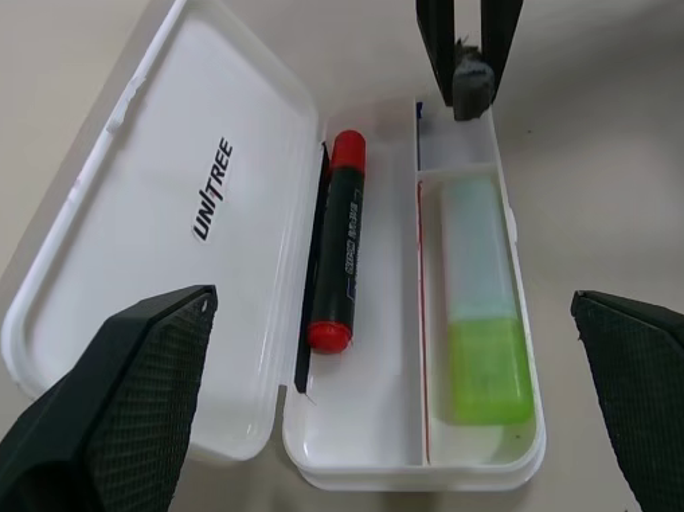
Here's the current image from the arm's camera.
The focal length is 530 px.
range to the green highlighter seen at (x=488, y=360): 19.7cm
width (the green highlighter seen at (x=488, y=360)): 2.7cm
